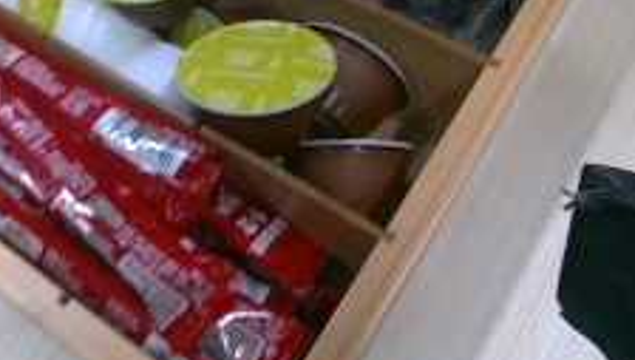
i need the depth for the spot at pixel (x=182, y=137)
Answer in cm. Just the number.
20.3

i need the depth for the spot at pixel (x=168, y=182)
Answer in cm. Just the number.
19.5

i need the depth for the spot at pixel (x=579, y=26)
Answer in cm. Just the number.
31.0

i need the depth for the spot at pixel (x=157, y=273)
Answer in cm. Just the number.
17.8

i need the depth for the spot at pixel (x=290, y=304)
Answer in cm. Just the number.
21.9

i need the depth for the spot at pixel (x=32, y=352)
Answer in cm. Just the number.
24.1

